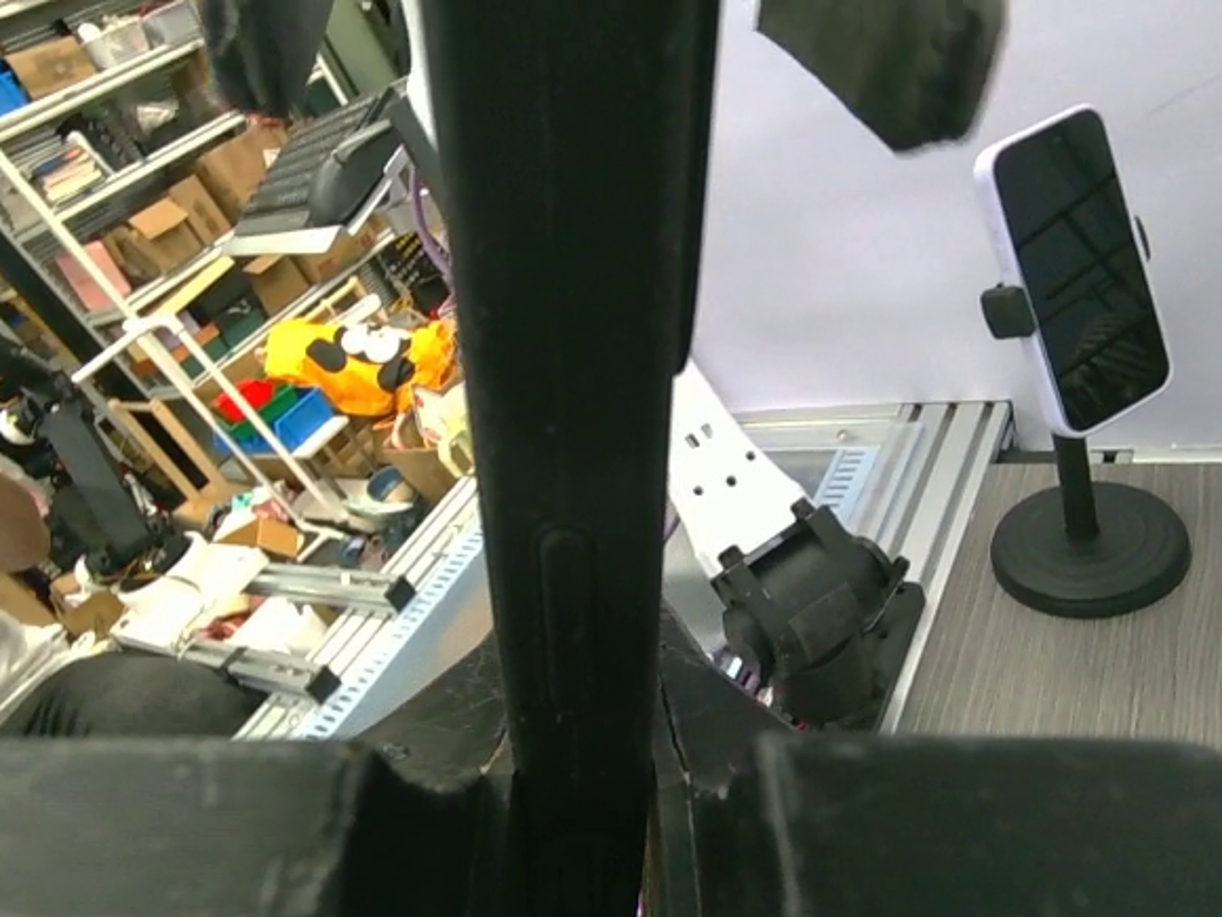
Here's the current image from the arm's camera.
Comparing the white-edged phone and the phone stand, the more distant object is the phone stand.
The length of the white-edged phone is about 14.9 cm.
